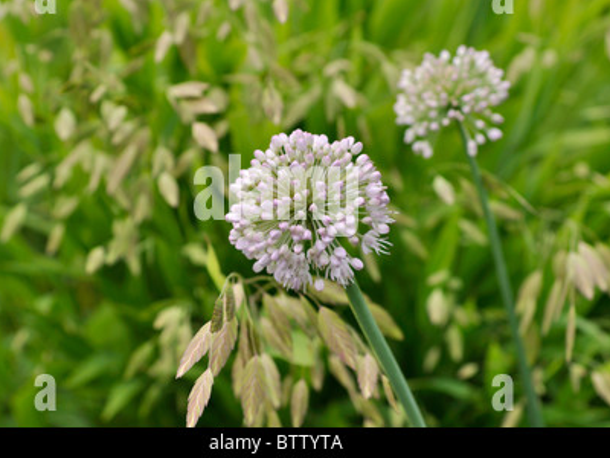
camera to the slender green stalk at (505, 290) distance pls Somewhere near 40.9 centimetres.
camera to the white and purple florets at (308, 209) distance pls Somewhere near 32.1 centimetres.
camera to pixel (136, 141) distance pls Somewhere near 45.2 centimetres.
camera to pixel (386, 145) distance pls Somewhere near 54.3 centimetres.
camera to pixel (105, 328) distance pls Somewhere near 52.0 centimetres.
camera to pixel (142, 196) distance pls Somewhere near 46.1 centimetres.
